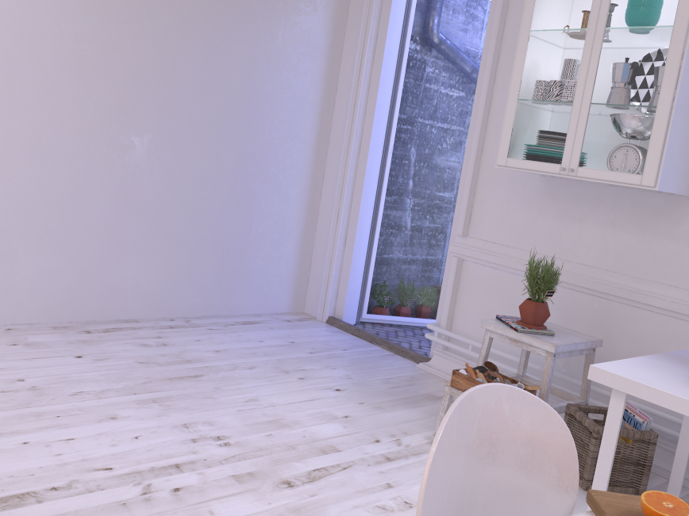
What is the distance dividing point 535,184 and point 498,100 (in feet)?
1.78

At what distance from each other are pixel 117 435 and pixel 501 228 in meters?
2.24

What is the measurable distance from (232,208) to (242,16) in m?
1.20

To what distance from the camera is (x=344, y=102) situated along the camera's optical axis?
4874 mm

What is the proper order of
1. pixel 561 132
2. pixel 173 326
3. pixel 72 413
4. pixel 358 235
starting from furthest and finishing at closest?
pixel 358 235 → pixel 173 326 → pixel 561 132 → pixel 72 413

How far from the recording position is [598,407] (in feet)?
10.1

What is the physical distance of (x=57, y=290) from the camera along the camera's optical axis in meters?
3.98

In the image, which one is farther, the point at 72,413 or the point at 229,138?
the point at 229,138

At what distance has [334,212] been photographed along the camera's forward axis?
488 centimetres

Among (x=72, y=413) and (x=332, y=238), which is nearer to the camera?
(x=72, y=413)

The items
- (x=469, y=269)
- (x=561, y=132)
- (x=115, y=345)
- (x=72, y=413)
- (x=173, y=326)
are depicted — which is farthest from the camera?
(x=173, y=326)

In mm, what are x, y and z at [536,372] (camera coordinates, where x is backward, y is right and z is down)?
(-3683, 1005, 603)

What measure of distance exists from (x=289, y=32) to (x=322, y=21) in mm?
289

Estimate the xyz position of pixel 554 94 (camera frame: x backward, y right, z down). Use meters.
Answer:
(-3.18, 0.95, -0.74)

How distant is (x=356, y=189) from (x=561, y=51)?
1962 millimetres

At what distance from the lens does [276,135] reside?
470 centimetres

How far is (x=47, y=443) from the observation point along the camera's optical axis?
2.56 m

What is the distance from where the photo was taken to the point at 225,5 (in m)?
4.26

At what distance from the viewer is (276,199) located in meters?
4.81

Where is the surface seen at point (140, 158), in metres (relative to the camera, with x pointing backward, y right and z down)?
(-4.13, -1.19, -0.58)

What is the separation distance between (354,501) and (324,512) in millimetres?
146

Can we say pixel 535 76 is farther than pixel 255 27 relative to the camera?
No

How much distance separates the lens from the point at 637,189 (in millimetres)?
3285
